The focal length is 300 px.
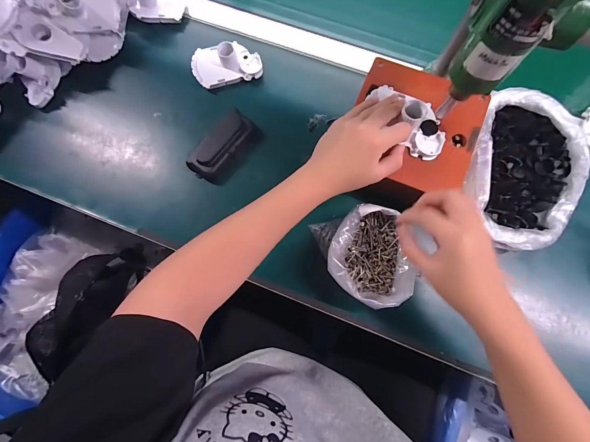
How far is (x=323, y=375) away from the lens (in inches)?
15.81

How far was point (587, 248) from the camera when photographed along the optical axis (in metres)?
0.392

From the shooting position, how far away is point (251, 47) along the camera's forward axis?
464mm

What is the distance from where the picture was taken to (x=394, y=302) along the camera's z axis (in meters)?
0.336

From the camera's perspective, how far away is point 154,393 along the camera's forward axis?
231mm

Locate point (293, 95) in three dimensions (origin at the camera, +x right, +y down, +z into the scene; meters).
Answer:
(-0.003, -0.187, 0.448)

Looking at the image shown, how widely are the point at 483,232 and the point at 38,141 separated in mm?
587

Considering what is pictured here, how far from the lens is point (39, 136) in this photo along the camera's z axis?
44.4cm

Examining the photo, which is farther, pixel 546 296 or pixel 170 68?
pixel 170 68

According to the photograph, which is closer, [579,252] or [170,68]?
[579,252]

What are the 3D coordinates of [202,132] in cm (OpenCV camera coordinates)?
(-13.5, -13.0, 44.0)

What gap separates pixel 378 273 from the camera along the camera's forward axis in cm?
35.0

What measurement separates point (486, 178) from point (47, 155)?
593mm

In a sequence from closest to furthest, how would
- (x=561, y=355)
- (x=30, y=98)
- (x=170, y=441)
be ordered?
(x=170, y=441), (x=561, y=355), (x=30, y=98)

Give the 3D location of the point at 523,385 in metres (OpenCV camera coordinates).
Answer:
(0.204, 0.147, 0.269)

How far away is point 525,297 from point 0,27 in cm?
75.1

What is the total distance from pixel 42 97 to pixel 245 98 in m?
0.293

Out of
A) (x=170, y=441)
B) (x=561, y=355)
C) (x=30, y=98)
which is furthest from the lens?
(x=30, y=98)

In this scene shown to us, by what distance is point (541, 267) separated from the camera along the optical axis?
0.385m

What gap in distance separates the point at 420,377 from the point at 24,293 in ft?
2.464

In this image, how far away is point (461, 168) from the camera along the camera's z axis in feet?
1.146

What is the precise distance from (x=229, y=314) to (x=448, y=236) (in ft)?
1.447

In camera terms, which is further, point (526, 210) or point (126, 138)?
point (126, 138)
